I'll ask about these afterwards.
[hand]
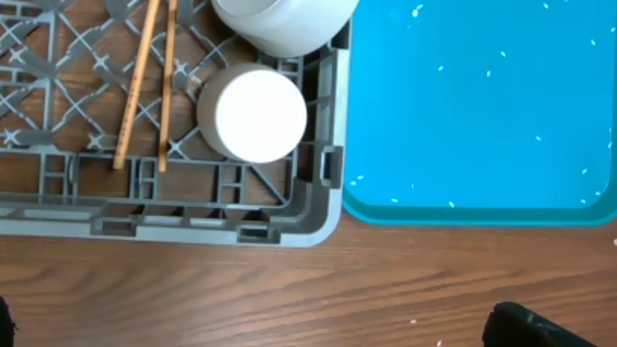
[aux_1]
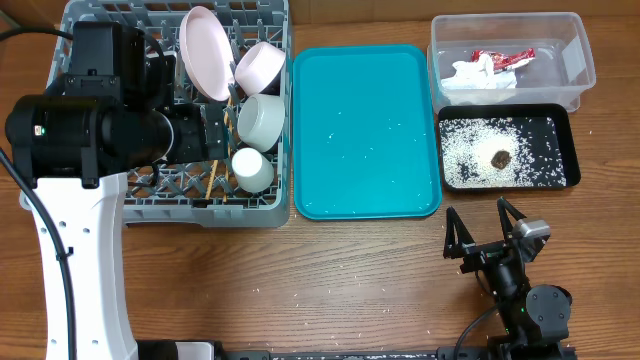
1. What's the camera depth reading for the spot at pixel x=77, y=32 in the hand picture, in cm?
37.3 cm.
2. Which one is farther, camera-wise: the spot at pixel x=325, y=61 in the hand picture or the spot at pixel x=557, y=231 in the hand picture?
The spot at pixel x=557, y=231 in the hand picture.
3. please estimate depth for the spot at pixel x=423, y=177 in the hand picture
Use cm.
46.6 cm.
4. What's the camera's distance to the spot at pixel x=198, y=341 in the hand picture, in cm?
42.9 cm.
